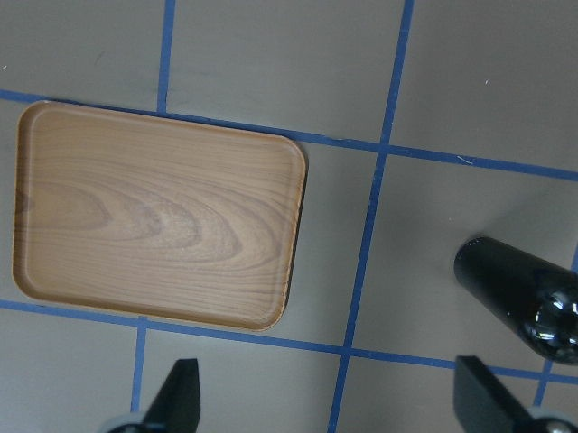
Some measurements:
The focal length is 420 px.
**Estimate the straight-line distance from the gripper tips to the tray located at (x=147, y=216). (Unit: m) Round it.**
0.36m

